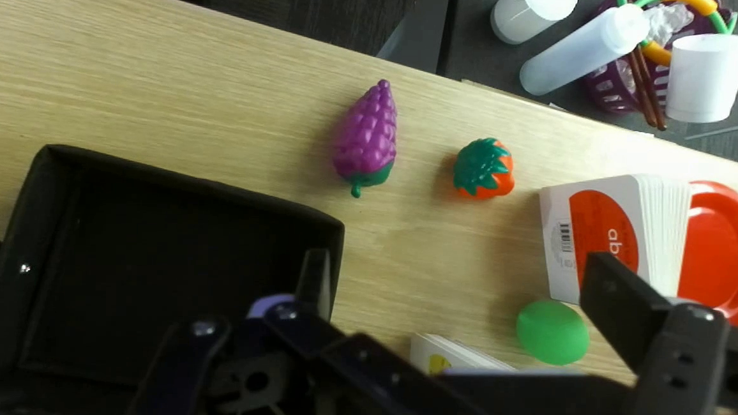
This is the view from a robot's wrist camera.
Operator: Relative to the camera, is the red plate near x=726, y=250 nearer than the purple grapes near x=371, y=135? Answer yes or no.
Robot: no
Operator: Is the green ball near x=552, y=332 less than 20 inches out from the lens? Answer yes or no.
Robot: yes
Operator: How far from the camera would you say the white-and-yellow card box near x=451, y=355 is? (Unit: inches) Roughly is fine.
Robot: 12 inches
Operator: So is the white-and-red card box near x=592, y=228 further from the camera than 6.8 inches, would you say? Answer yes or no.
Robot: yes
Operator: Estimate depth: the surface at x=143, y=260. (Unit: inches) Roughly is fine.
Robot: 12 inches
Operator: How much distance lies between the black basket near x=155, y=254 and the green ball near x=552, y=332, point to point? (Unit: inches) Roughly is fine.
Robot: 11 inches
Operator: Depth estimate for the surface at x=242, y=248, please. (Unit: inches) Roughly is fine.
Robot: 13 inches
Operator: Depth reading at the surface at x=595, y=168? (Unit: inches) Roughly is fine.
Robot: 16 inches
